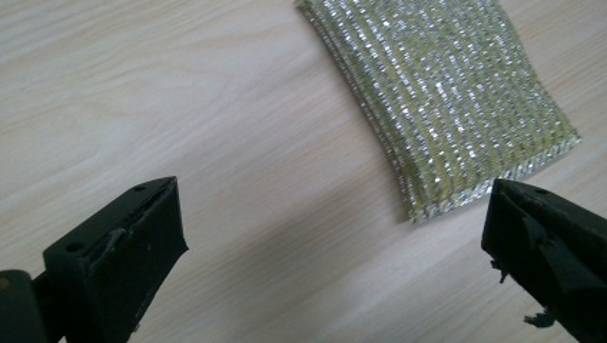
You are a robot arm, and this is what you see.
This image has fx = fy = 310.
In camera coordinates, the point at [244, 267] has a depth of 13.9 cm.
The point at [165, 303] sits 13.4 cm from the camera.
The photo places the point at [483, 79] at a depth of 15.2 cm.
Seen from the camera, the point at [401, 102] lies at a depth of 14.5 cm.
Relative to the camera, the point at [455, 272] sits at a depth of 14.6 cm.
The point at [193, 322] appears at a camera distance of 13.3 cm.
Relative to the camera, the point at [262, 143] sits at a depth of 14.9 cm.
